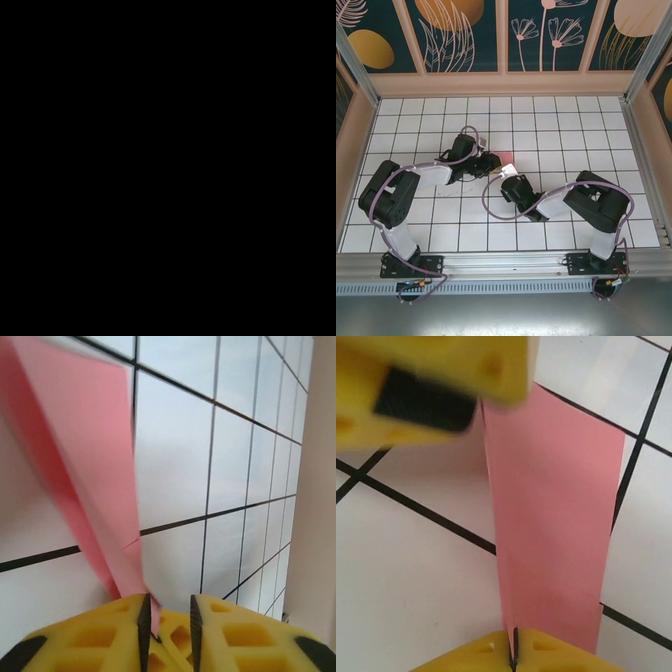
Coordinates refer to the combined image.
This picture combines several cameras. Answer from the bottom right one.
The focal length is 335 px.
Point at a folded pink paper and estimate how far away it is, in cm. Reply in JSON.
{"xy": [554, 516], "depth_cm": 14.2}
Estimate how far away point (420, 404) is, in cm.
5.4
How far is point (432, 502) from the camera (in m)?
0.13
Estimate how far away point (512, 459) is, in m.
0.15
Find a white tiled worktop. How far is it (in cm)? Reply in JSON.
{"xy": [364, 599], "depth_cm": 11.0}
